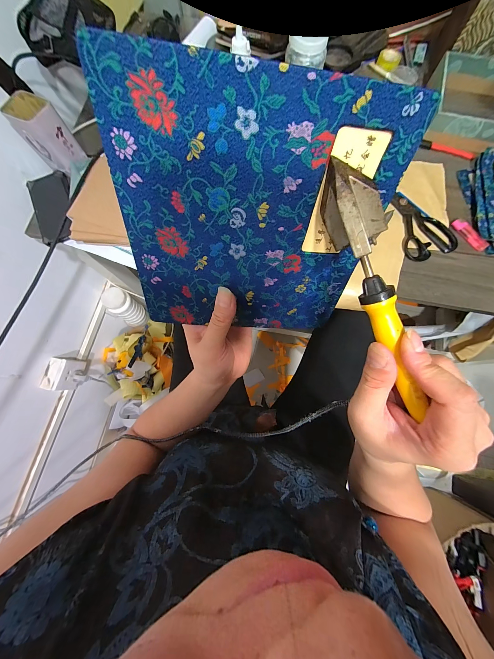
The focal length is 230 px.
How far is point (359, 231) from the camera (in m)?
0.141
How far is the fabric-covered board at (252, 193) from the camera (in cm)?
17.3
